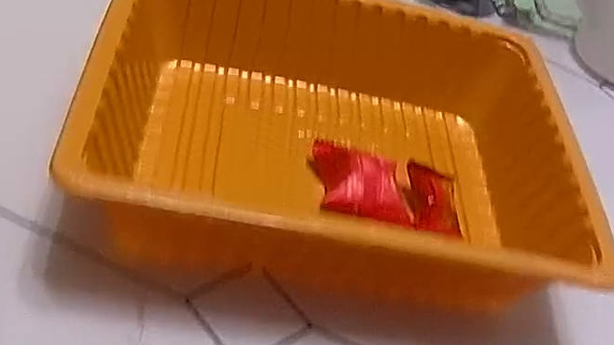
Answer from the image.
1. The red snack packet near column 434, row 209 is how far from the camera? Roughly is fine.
37 centimetres
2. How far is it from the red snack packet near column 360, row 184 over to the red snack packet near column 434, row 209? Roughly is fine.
5 centimetres
